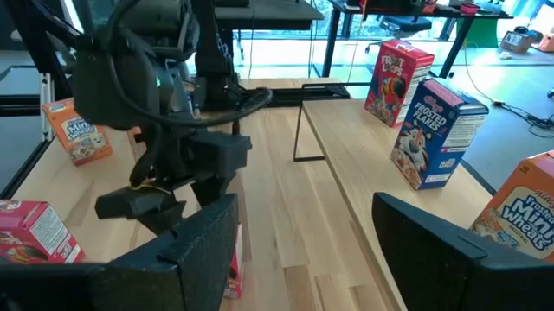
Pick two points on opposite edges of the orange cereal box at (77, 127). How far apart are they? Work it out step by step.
Actual size ≈ 12.5 cm
Edges: (64, 100), (93, 159)
Apparent size = √((93 − 64)² + (159 − 100)²) = 66 px
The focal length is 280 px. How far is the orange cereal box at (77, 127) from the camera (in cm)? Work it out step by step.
Distance from the camera = focal length × actual size / apparent size = 280 × 12.5 / 66 = 53.0 cm
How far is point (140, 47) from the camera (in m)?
0.21
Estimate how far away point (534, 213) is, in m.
0.23
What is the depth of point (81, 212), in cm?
47.6
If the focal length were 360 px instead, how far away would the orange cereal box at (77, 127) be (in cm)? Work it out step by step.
Distance from the camera = focal length × actual size / apparent size = 360 × 12.5 / 66 = 68.2 cm
